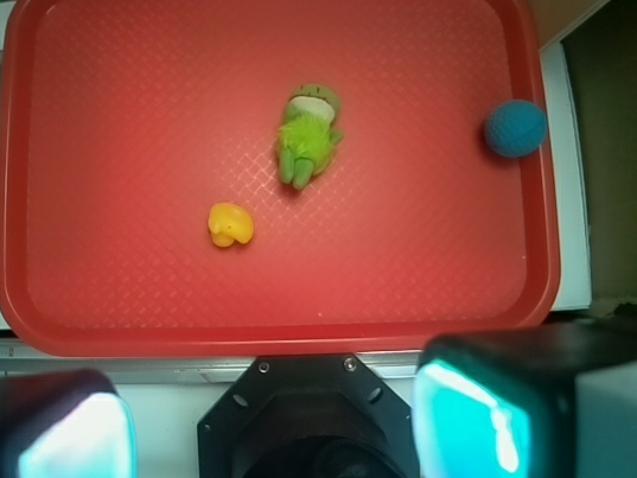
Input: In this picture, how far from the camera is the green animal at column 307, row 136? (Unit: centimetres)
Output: 25.9 centimetres.
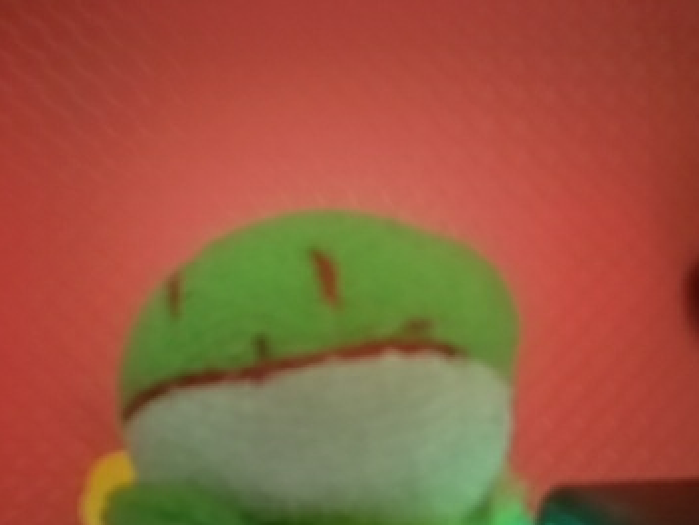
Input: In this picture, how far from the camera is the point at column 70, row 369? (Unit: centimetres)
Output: 21.8 centimetres.
